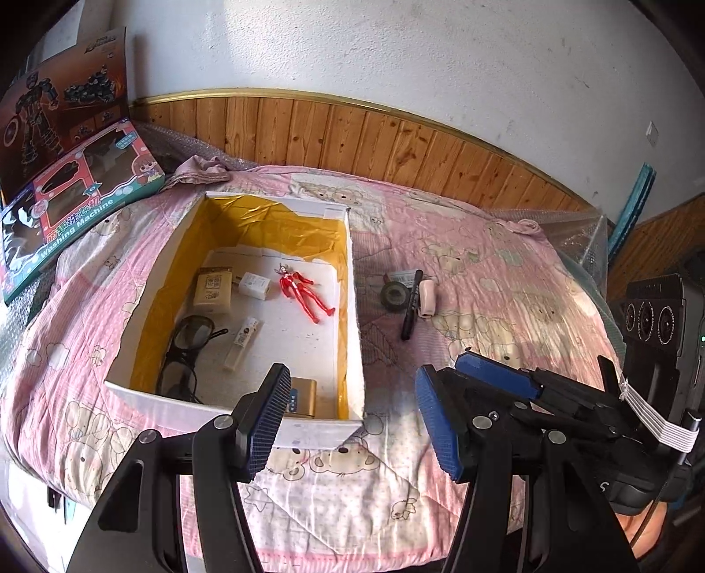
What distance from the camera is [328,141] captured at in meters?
0.625

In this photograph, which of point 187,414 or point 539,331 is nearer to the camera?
point 187,414

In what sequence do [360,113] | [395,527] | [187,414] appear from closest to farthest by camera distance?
[187,414] → [395,527] → [360,113]

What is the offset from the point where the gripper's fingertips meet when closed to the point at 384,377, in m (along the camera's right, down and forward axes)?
(0.043, 0.070, 0.220)

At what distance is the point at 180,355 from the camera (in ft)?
0.913

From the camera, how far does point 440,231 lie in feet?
2.089

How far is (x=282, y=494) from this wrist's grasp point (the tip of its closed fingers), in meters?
0.210

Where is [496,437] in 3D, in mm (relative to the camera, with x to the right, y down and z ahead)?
(44, 43, 67)

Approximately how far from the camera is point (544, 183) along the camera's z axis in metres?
0.671

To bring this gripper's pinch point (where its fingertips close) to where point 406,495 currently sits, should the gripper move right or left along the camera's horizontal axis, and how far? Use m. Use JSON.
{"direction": "right", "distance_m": 0.063}

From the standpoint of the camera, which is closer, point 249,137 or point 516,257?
point 249,137

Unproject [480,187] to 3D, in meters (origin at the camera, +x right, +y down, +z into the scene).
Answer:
(0.395, -0.342, 0.716)

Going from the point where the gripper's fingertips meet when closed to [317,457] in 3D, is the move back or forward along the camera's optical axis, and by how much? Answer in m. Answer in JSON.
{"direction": "forward", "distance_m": 0.133}

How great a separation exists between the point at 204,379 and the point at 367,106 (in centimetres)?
67.6

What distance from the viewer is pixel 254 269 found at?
16.51 inches

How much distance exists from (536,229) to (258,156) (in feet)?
2.885

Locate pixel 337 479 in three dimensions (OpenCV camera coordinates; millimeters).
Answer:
(-16, 199, 251)

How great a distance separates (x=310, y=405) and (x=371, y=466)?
0.106m

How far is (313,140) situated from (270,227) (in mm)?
373

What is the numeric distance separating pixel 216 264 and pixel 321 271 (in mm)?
181

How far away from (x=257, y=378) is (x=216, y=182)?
0.529 meters

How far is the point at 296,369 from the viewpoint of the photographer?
0.333 metres

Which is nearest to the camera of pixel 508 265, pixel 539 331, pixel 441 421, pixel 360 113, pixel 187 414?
pixel 441 421

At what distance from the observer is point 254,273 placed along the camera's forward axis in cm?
41.4

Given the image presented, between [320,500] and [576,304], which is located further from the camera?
[576,304]

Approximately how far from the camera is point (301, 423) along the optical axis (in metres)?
0.185

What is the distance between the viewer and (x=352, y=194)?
66.2 centimetres
